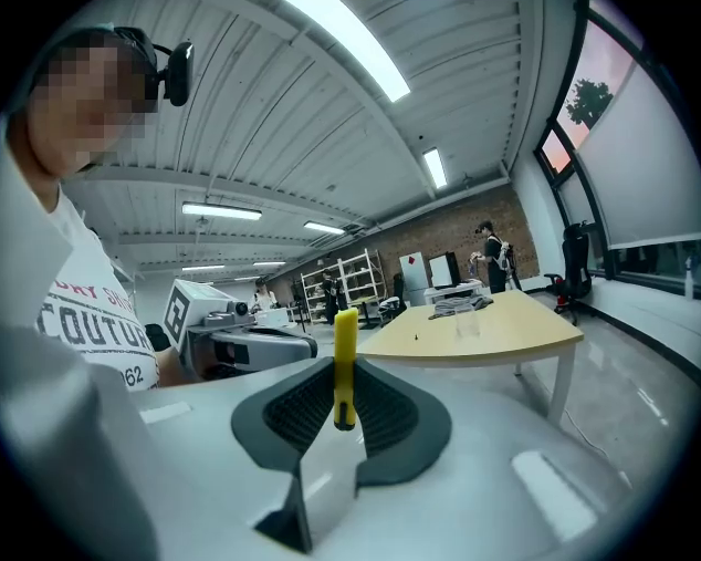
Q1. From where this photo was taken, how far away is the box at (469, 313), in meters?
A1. 0.724m

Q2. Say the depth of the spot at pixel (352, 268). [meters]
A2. 5.267m

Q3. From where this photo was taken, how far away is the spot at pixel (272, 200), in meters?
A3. 2.438m

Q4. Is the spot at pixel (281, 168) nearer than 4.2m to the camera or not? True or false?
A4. true

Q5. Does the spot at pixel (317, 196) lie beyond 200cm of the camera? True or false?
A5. true

